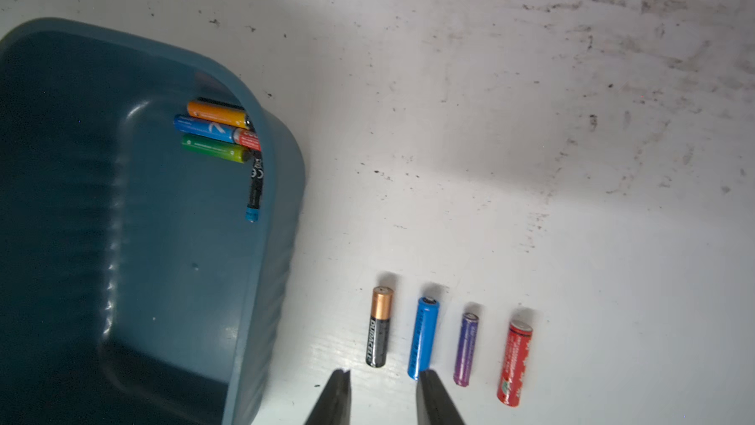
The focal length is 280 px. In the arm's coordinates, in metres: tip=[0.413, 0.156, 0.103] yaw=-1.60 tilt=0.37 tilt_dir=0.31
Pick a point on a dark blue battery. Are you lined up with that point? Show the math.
Dark blue battery: at (427, 305)
Where the gripper would land: (395, 293)
Error right in the image ≈ 0.020 m
Error up in the image ≈ -0.004 m
Image right, in the arm's axes = (cos(yaw), sin(yaw)) = (cos(-1.60), sin(-1.60)) = (-0.029, -1.000)
Image up, in the arm's axes = (-sin(yaw), cos(yaw)) = (1.000, -0.029)
Move = error right × image right + error up × image up = 0.020 × (-0.029, -1.000) + (-0.004) × (1.000, -0.029) = (-0.005, -0.020) m
New position = tip + move = (0.413, 0.156) + (-0.005, -0.020) = (0.408, 0.136) m
Length of the move = √((-0.005)² + (-0.020)²) = 0.021 m
Lined up (within 0.02 m)? 0.021 ≥ 0.02, so no
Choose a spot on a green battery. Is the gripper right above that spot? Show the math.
Green battery: at (197, 143)
Where the gripper would land: (395, 293)
Error right in the image ≈ -0.132 m
Error up in the image ≈ 0.089 m
Image right, in the arm's axes = (cos(yaw), sin(yaw)) = (cos(-1.60), sin(-1.60)) = (-0.029, -1.000)
Image up, in the arm's axes = (-sin(yaw), cos(yaw)) = (1.000, -0.029)
Move = error right × image right + error up × image up = -0.132 × (-0.029, -1.000) + 0.089 × (1.000, -0.029) = (0.093, 0.129) m
New position = tip + move = (0.413, 0.156) + (0.093, 0.129) = (0.506, 0.285) m
Length of the move = √(0.093² + 0.129²) = 0.159 m
Lined up (within 0.02 m)? 0.159 ≥ 0.02, so no
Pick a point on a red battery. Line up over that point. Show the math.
Red battery: at (520, 332)
Where the gripper would land: (395, 293)
Error right in the image ≈ 0.076 m
Error up in the image ≈ -0.017 m
Image right, in the arm's axes = (cos(yaw), sin(yaw)) = (cos(-1.60), sin(-1.60)) = (-0.029, -1.000)
Image up, in the arm's axes = (-sin(yaw), cos(yaw)) = (1.000, -0.029)
Move = error right × image right + error up × image up = 0.076 × (-0.029, -1.000) + (-0.017) × (1.000, -0.029) = (-0.019, -0.076) m
New position = tip + move = (0.413, 0.156) + (-0.019, -0.076) = (0.394, 0.080) m
Length of the move = √((-0.019)² + (-0.076)²) = 0.078 m
Lined up before moving (within 0.02 m)? 0.078 ≥ 0.02, so no
